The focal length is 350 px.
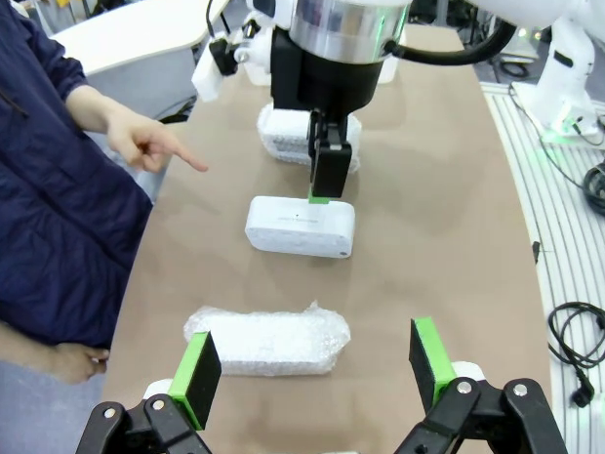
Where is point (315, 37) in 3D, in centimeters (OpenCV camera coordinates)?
(0.9, -13.2, 22.3)

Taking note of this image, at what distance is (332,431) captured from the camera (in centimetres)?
35.8

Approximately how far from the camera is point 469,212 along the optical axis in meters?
0.488

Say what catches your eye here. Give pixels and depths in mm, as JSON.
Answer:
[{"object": "wrapped clock", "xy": [268, 339], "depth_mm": 348}, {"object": "bare clock", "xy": [299, 227], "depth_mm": 422}]

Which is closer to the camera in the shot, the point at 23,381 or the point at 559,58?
the point at 559,58

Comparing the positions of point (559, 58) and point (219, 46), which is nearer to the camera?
point (219, 46)

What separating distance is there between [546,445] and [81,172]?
636 millimetres

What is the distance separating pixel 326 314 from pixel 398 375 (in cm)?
12.5

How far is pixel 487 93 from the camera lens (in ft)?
2.706

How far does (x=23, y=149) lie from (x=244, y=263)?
0.378 m

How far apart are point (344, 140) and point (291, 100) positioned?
0.056 m

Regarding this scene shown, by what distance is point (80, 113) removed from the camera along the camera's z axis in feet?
1.603

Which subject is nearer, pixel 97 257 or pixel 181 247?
pixel 181 247

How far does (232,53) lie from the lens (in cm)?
26.4

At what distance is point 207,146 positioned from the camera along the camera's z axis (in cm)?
61.8

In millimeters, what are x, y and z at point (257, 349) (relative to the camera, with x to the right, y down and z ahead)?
(-47, 124, 345)

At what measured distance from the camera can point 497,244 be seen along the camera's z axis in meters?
0.456

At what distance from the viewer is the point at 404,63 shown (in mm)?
694
